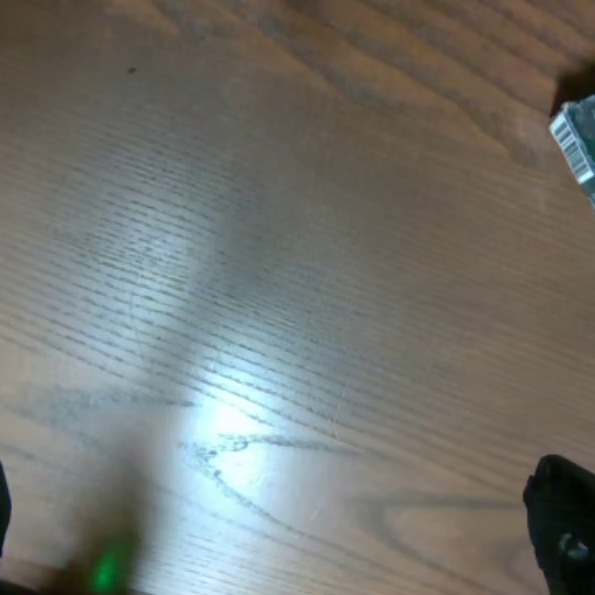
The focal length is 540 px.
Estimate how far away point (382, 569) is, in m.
0.35
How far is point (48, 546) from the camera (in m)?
0.35
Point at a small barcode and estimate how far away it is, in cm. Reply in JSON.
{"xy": [561, 126], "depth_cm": 23.0}
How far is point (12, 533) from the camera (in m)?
0.35
